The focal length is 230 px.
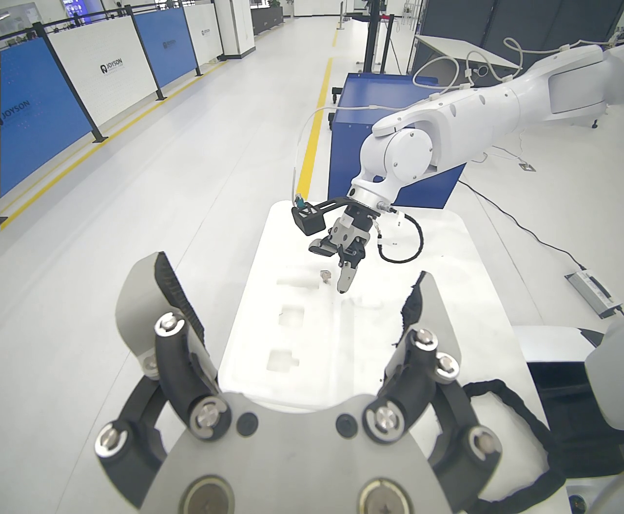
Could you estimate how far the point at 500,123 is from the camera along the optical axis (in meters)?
0.321

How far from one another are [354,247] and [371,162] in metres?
0.144

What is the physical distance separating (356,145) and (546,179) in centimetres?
234.3

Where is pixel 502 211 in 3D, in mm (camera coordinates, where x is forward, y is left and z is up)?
(1625, -1483, 360)

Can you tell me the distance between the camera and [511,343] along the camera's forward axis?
0.453m

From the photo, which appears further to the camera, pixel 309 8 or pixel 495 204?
pixel 309 8

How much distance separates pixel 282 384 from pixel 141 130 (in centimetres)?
353.4

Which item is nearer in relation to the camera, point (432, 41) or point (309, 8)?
point (432, 41)

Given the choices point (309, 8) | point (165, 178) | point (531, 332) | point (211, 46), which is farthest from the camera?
point (309, 8)

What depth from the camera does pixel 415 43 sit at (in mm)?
3159

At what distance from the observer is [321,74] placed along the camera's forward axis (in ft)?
12.646

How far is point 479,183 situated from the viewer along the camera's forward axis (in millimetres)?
1847

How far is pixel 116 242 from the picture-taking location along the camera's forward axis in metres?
1.544

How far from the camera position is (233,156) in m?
2.204

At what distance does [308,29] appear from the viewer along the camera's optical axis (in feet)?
20.153

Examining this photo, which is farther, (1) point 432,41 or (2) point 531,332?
(1) point 432,41

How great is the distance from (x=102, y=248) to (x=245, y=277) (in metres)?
1.054

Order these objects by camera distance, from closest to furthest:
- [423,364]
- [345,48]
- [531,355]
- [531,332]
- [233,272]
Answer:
[423,364] < [531,355] < [531,332] < [233,272] < [345,48]

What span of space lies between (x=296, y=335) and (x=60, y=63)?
3.611 metres

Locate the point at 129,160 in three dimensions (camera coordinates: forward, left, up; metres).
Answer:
(2.273, 1.703, 1.017)

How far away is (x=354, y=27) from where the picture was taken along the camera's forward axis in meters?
6.410

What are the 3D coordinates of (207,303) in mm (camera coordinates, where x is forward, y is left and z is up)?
(1238, 485, -224)

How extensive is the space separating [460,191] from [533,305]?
1.012 metres
